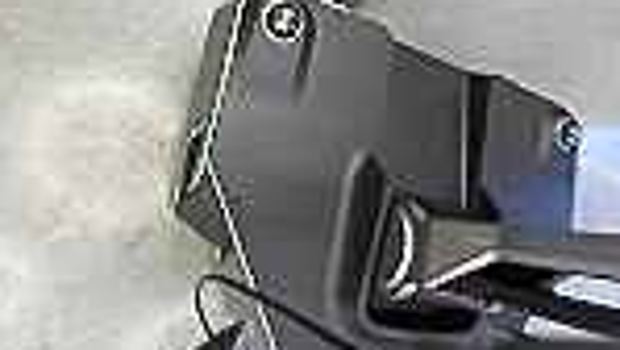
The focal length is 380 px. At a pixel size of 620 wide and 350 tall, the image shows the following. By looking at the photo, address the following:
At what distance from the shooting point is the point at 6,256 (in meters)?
0.658

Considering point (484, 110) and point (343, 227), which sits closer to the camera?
point (343, 227)

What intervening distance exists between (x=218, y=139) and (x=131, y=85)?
359mm

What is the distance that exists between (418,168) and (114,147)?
54.4cm

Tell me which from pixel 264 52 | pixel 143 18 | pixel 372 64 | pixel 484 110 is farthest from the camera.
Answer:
pixel 143 18

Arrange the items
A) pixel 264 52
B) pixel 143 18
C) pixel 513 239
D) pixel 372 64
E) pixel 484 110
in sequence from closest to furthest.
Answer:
pixel 513 239
pixel 264 52
pixel 372 64
pixel 484 110
pixel 143 18

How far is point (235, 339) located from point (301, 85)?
16.26 inches

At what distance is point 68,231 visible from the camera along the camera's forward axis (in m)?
0.684

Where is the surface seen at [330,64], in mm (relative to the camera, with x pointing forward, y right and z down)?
(507, 28, -149)

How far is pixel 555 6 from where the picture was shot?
42.39 inches

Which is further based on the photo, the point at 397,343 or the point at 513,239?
the point at 397,343

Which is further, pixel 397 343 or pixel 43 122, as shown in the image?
pixel 43 122

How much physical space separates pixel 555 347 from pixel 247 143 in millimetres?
351

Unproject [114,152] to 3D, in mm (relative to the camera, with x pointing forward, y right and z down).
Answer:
(696, -365, -43)

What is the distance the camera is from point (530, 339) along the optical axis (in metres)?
0.232

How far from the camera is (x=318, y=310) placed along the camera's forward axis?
47.4cm

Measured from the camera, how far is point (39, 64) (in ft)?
2.139

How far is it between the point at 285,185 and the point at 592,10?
47.70 inches

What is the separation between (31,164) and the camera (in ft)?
2.163

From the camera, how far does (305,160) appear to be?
48.5 centimetres

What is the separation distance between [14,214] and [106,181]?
159mm

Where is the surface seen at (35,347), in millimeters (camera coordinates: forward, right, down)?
(683, -502, 316)

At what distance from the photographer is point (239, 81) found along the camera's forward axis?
0.461 m
